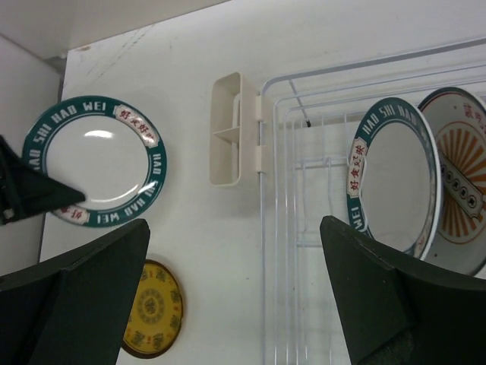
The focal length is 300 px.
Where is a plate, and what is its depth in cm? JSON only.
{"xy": [95, 144], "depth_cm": 42.5}
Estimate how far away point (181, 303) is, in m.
0.45
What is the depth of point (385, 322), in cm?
8.2
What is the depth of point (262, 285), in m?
0.42
